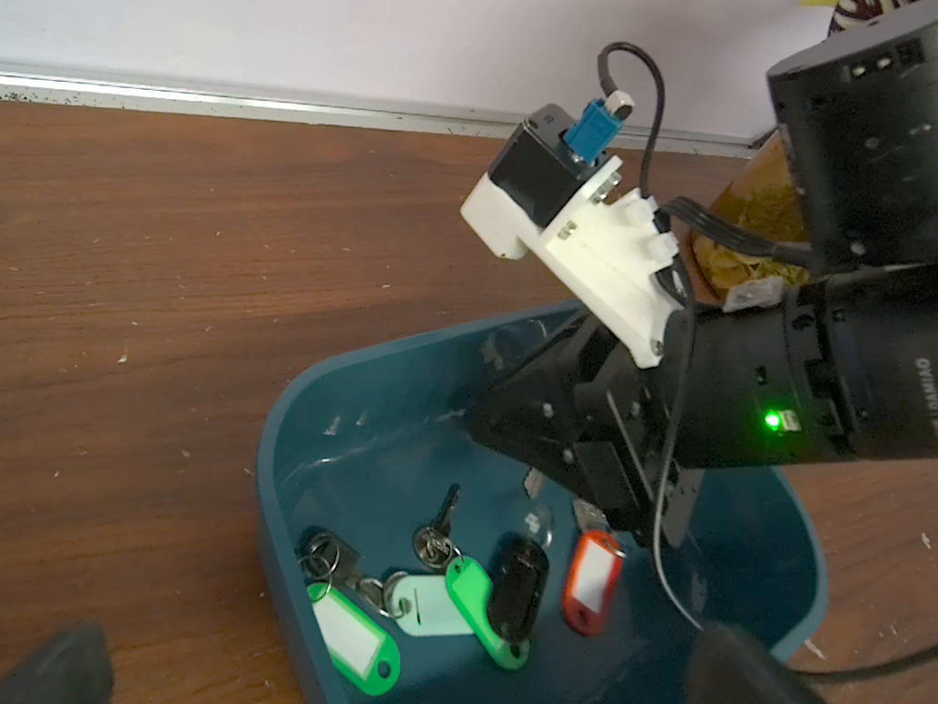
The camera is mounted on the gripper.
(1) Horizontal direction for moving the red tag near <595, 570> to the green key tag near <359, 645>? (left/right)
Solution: left
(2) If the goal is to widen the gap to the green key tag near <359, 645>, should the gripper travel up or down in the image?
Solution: up
